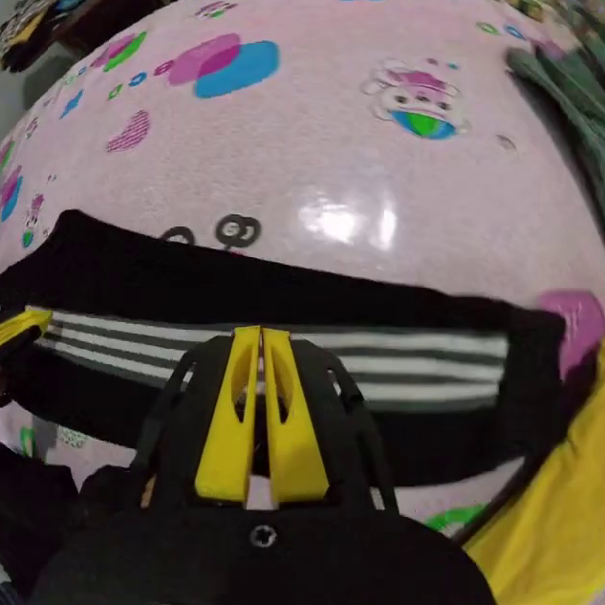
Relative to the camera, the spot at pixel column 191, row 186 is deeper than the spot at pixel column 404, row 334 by 2.7 inches.
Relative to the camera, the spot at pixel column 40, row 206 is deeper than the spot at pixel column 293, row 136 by 4.2 inches.
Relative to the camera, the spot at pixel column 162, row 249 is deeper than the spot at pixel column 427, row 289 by 2.4 inches.
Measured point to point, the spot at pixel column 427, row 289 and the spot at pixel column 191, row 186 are 11.6 inches apart.
